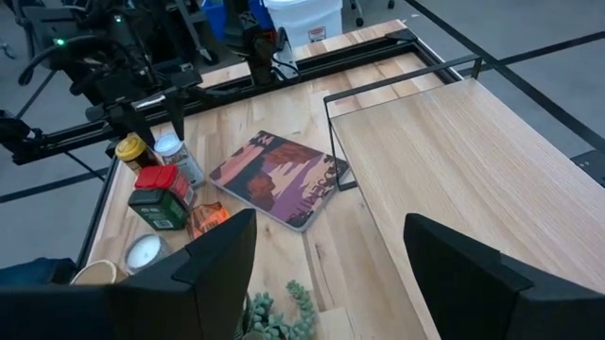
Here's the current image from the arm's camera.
Prompt: Range to point <182, 167>? (in cm) Reply in plain English.
Response: Roughly 52.6 centimeters.

Prompt: Range to point <243, 24>? (in cm) Reply in plain English.
Response: Roughly 61.1 centimeters.

Prompt: Range to point <270, 232>? (in cm) Reply in plain English.
Response: Roughly 47.6 centimeters.

